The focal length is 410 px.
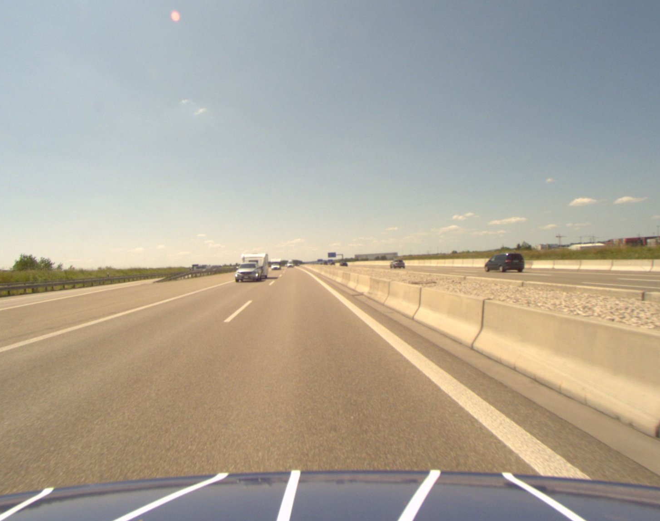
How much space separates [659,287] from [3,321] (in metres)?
25.2

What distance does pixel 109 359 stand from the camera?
23.3ft

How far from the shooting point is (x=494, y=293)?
10137 millimetres

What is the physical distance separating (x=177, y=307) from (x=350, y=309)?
264 inches

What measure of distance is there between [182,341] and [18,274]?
114ft

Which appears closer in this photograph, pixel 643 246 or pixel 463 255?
pixel 643 246

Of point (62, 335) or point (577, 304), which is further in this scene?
point (62, 335)

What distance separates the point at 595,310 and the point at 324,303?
1000cm

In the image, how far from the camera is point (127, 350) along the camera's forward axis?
25.9ft

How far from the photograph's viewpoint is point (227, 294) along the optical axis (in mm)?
21319

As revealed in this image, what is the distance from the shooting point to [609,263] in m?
33.5

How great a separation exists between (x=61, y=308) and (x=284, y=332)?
38.7ft

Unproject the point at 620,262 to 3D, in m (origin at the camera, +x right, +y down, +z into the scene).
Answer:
(21.15, 0.21, 32.41)

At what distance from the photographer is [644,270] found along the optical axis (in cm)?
3017

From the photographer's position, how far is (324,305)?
49.5ft

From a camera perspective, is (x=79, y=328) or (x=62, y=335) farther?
(x=79, y=328)

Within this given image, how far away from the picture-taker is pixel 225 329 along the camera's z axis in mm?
10105

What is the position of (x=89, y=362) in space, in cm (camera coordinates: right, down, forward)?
(-425, 179, 686)

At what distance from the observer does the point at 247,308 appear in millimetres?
14526

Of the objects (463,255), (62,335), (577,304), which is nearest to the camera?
(577,304)

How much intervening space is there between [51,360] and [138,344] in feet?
5.58

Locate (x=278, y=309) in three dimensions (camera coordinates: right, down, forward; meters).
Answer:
(-1.87, 1.71, 14.10)

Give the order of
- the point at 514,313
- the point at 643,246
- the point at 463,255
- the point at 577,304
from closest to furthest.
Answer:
the point at 514,313 → the point at 577,304 → the point at 643,246 → the point at 463,255
